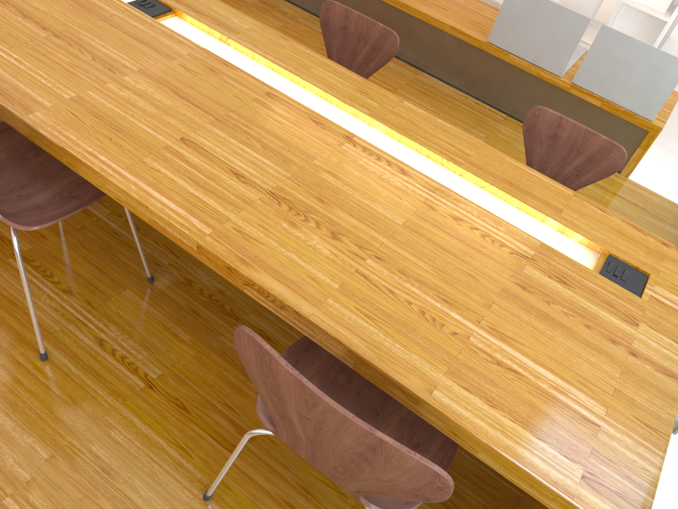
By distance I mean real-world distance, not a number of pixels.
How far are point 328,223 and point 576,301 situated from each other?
52cm

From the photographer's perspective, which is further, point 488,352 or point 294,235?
point 294,235

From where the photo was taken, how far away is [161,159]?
3.98 feet

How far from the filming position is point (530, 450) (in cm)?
92

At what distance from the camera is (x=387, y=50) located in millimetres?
2400

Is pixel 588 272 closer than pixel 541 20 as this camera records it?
Yes

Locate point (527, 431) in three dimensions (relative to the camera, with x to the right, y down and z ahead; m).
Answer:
(0.30, 0.28, 0.94)

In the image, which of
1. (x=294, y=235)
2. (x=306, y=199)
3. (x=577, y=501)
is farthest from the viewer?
(x=306, y=199)

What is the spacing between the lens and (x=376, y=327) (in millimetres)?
1024

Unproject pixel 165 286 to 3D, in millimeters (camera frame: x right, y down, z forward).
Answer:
(-514, 95, 1744)

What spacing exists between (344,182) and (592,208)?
0.61 metres

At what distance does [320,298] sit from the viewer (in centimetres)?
104

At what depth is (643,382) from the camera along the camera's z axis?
1059mm

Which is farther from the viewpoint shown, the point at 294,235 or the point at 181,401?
the point at 181,401

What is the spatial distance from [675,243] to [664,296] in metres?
1.98

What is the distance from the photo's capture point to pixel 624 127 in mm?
3151

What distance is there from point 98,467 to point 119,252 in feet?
2.22

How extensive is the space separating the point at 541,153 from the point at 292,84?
114 cm

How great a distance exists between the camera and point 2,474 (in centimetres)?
131

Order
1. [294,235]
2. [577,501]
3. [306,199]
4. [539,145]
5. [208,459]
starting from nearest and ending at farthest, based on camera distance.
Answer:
[577,501] → [294,235] → [306,199] → [208,459] → [539,145]

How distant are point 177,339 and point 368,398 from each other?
67 cm

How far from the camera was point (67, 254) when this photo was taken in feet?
5.75

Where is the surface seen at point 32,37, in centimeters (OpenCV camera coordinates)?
(-74, -53, 142)
